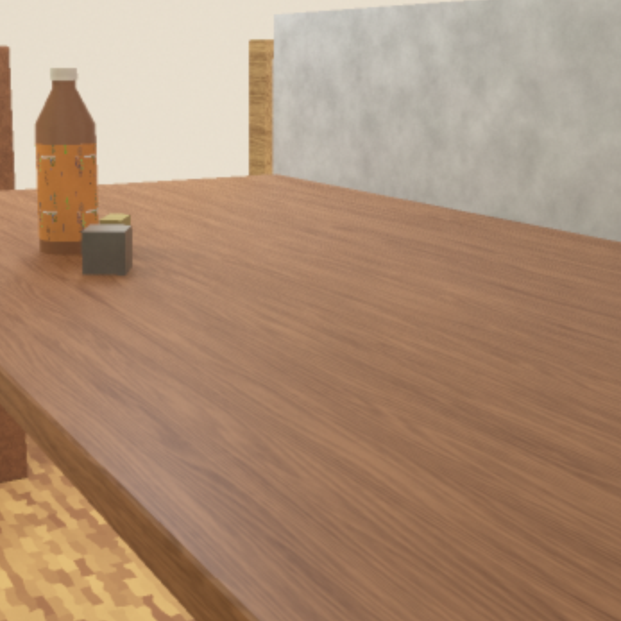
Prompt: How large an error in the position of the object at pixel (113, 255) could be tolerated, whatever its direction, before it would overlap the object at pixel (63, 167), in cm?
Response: 6.9

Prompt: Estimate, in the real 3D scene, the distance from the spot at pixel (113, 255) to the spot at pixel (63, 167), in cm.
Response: 14.8

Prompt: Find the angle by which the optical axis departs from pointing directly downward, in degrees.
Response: 76

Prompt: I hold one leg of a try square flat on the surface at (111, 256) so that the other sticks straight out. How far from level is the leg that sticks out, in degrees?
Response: 0

